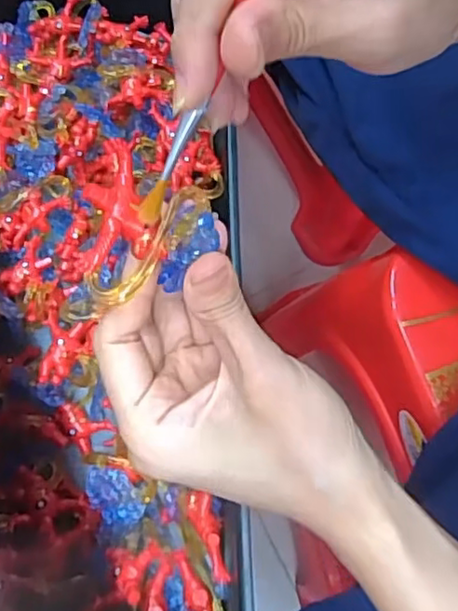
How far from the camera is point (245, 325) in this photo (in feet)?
0.750

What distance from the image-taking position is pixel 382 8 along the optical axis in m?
0.168

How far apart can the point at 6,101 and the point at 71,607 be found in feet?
1.012

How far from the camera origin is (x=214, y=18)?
15.8 centimetres

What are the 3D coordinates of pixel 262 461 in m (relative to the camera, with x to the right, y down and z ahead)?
(0.011, 0.049, 0.229)

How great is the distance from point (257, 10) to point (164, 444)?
14.8 cm

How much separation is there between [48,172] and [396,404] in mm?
318

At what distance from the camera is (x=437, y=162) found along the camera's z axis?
16.97 inches

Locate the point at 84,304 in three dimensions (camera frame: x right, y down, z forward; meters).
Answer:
(-0.101, -0.006, 0.435)

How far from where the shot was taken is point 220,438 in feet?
0.761

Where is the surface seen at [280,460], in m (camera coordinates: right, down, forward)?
(0.017, 0.048, 0.228)

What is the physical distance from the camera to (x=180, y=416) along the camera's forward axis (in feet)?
0.760

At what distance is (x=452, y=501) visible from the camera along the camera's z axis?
0.381m

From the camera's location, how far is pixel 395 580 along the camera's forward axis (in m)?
0.242

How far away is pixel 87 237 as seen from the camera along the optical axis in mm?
435
